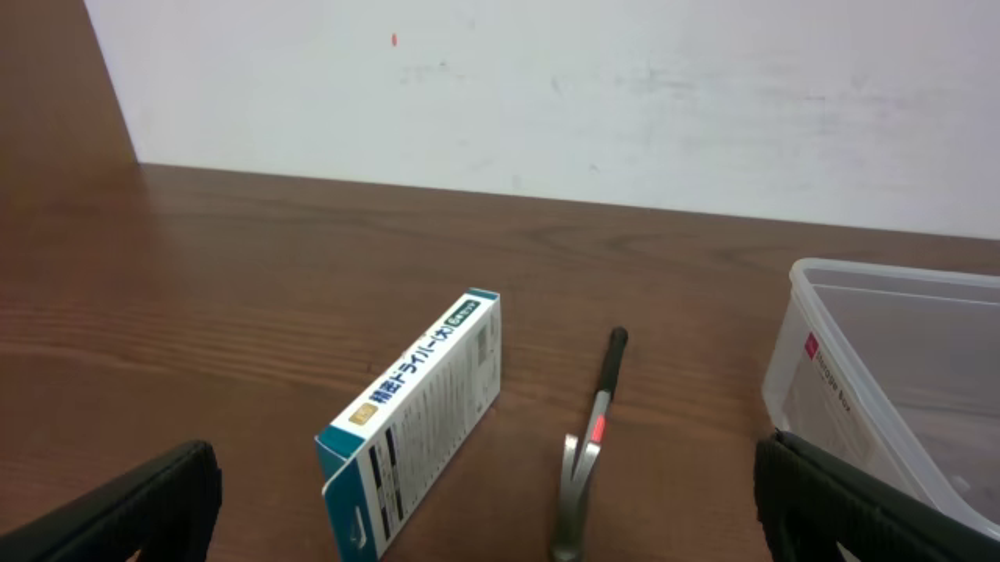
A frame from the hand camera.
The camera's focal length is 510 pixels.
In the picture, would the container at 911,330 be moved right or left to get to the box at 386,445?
Left.
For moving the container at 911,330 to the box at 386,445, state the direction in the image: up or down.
Down.
